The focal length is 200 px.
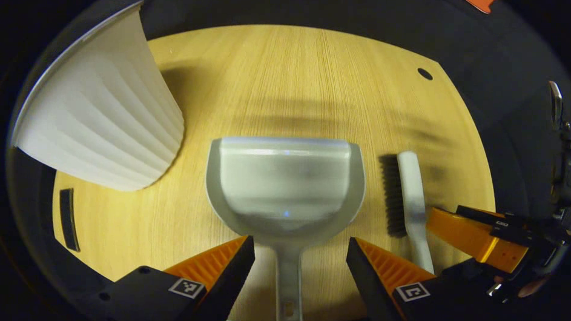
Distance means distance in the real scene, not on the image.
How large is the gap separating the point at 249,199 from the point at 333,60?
0.310m

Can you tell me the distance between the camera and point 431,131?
0.259 meters

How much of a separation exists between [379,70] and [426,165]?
0.741 ft

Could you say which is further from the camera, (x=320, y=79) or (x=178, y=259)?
(x=320, y=79)

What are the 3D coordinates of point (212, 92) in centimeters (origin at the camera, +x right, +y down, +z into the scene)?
(-11.6, -12.0, 26.9)

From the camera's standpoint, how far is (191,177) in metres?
0.216

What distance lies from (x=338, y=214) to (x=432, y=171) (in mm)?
176

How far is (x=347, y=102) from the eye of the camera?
269 mm

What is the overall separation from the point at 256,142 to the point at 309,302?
0.224 meters

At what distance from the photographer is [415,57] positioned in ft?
1.143

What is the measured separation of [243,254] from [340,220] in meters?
0.113

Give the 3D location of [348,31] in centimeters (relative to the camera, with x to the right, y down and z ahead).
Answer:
(14.8, -36.8, 35.4)

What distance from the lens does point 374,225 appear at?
0.663 ft

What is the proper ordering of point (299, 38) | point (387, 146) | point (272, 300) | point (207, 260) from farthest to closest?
point (299, 38)
point (387, 146)
point (272, 300)
point (207, 260)

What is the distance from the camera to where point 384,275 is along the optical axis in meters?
0.080

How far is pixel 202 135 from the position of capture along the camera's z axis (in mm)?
239

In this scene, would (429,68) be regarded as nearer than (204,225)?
No

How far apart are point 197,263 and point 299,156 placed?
0.166 m

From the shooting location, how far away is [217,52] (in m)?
0.313

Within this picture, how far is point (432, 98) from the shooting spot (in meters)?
0.291

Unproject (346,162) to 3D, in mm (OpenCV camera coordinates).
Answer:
(72, 2, 218)

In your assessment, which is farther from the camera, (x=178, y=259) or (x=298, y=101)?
(x=298, y=101)

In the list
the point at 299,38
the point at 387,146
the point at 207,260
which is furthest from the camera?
the point at 299,38
